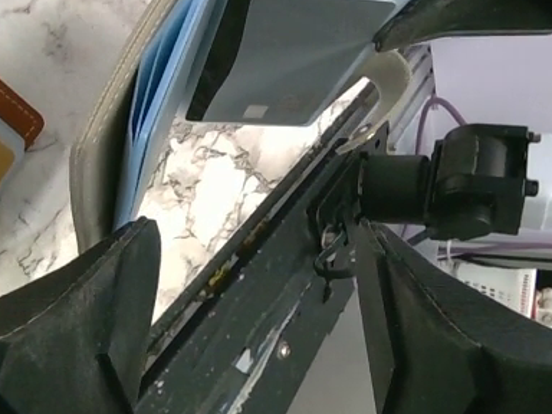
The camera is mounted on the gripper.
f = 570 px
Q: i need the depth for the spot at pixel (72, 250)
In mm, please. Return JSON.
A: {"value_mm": 237}
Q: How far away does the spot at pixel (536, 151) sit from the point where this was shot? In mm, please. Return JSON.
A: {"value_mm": 425}
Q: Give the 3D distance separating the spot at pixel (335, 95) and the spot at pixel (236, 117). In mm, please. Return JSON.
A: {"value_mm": 41}
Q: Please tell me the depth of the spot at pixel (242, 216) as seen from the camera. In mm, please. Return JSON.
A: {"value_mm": 355}
